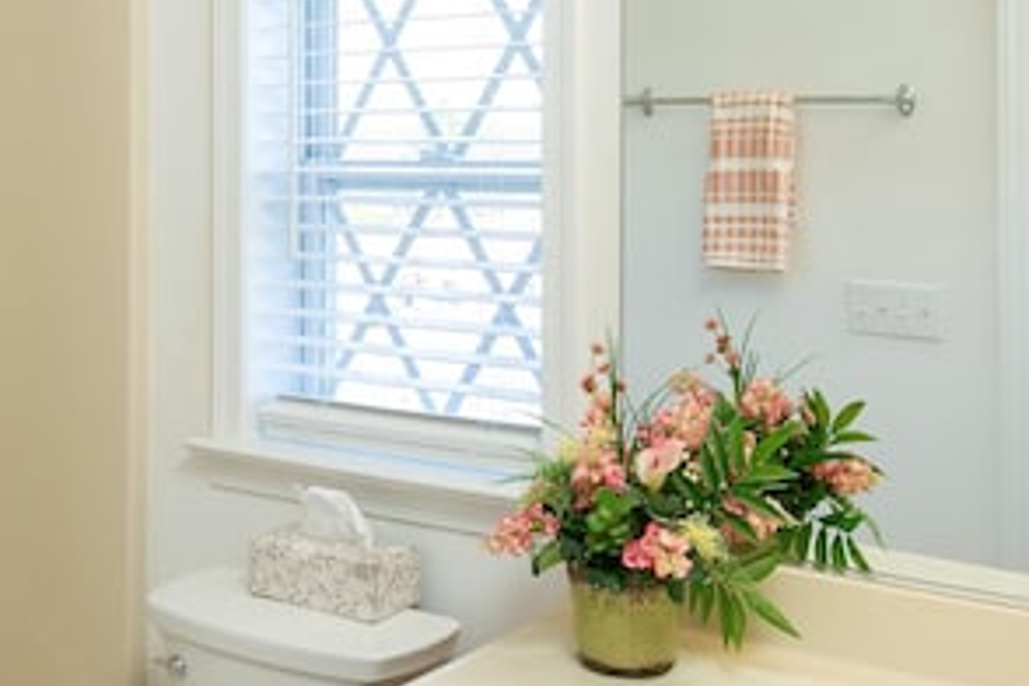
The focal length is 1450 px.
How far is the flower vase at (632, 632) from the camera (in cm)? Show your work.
Endpoints: (571, 624), (682, 624)
Actual size ≈ 13.3 cm
Size in pixels = 682 - 571 = 111 px
Distance = focal length · actual size / size in pixels = 1450 · 13.3 / 111 = 173.7 cm
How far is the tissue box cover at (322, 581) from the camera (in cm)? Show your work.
Endpoints: (246, 565), (419, 591)
Actual size ≈ 26.3 cm
Size in pixels = √((419 - 246)² + (591 - 565)²) = 175 px
Distance = focal length · actual size / size in pixels = 1450 · 26.3 / 175 = 217.9 cm
